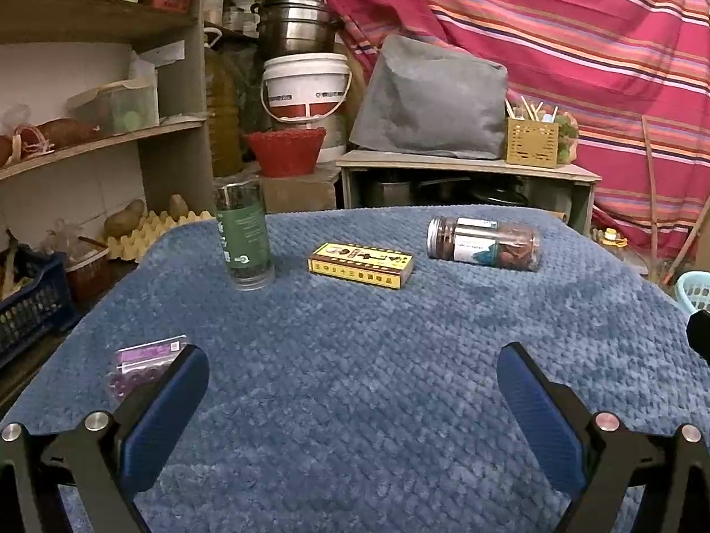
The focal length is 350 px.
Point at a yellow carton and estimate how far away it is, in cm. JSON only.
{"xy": [361, 266], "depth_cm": 41.2}
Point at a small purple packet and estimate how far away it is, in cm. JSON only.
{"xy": [145, 363], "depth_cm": 26.3}
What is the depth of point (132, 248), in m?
0.728
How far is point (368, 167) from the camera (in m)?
0.949
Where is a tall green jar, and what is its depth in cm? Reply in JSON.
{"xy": [244, 234], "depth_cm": 38.4}
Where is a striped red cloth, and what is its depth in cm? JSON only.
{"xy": [551, 0], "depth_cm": 92.3}
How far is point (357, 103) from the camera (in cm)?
118.7
